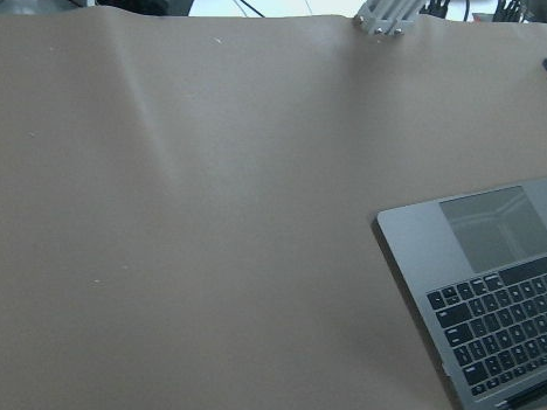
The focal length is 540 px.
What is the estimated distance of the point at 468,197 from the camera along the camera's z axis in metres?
0.61

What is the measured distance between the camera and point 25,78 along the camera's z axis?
1.572 feet

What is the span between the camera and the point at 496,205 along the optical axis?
2.025ft

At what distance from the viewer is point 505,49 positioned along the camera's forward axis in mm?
803

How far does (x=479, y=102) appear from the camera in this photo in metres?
0.72

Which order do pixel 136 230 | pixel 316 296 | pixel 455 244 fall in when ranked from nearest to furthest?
pixel 136 230
pixel 316 296
pixel 455 244

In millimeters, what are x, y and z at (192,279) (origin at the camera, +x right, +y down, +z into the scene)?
(-67, 62, 445)

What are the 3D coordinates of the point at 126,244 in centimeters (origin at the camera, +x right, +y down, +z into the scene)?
(-11.9, 3.2, 43.8)

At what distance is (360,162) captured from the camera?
0.58m

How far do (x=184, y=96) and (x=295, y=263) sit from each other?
0.20 meters

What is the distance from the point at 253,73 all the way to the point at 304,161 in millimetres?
116

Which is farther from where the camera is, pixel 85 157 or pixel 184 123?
pixel 184 123

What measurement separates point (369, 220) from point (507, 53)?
1.369ft

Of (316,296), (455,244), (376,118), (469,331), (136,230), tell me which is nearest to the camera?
(136,230)

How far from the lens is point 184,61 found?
560 mm

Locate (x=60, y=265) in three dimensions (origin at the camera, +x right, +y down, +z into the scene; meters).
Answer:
(-0.163, 0.046, 0.409)

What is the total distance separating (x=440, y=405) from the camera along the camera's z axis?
47.4 cm

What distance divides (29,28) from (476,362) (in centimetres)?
51.7

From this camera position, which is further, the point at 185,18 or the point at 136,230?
the point at 185,18

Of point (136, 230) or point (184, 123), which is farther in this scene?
point (184, 123)

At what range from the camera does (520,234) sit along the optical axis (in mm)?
609

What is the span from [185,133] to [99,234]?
13.4 centimetres

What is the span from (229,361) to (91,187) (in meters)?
0.18
